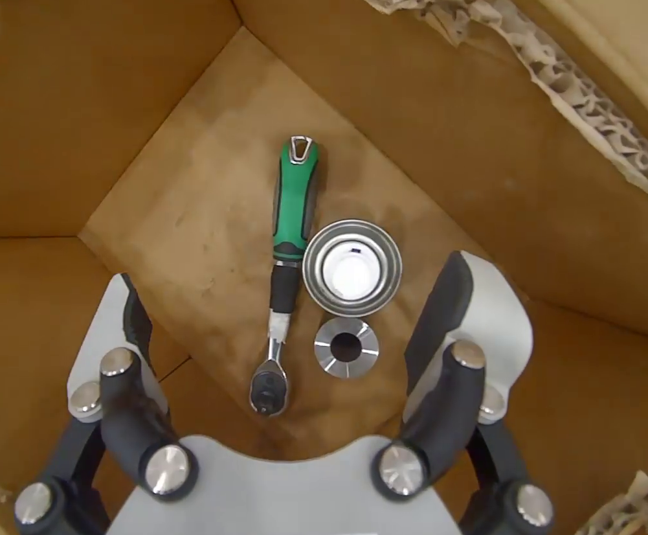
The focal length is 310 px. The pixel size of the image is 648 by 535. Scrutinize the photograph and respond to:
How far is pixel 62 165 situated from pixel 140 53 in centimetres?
9.0

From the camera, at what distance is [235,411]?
254 mm

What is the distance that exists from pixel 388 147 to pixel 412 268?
0.301 feet

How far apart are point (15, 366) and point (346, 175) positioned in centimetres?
23.3

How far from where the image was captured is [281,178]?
212 mm

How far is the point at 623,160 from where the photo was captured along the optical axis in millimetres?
84

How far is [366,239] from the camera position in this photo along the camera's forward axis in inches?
7.84

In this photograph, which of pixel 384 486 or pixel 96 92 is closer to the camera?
pixel 384 486

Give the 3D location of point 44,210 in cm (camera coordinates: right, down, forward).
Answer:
(-20.1, -3.9, 20.0)

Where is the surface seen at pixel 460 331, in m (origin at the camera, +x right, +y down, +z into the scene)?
(0.035, 0.018, 0.088)

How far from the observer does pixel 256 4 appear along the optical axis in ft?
0.57

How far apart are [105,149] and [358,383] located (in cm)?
26.1

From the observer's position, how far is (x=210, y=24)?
19.5cm

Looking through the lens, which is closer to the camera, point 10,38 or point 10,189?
point 10,38

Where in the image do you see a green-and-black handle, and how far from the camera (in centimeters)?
[293,206], 21.4 centimeters

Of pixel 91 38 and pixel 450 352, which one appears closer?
pixel 450 352

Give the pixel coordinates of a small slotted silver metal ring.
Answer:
(347, 350)

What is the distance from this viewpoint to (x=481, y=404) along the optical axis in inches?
3.13

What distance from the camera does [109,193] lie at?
24.6 cm
